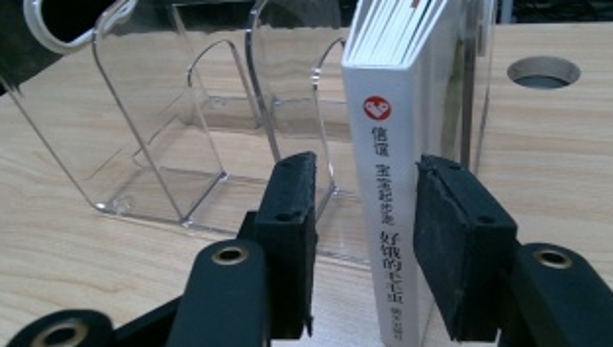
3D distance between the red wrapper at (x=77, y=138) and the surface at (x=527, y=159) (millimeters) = can't see any red wrapper
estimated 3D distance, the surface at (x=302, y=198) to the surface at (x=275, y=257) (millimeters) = 13
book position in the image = (x=388, y=138)
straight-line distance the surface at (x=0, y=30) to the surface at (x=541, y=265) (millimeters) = 268
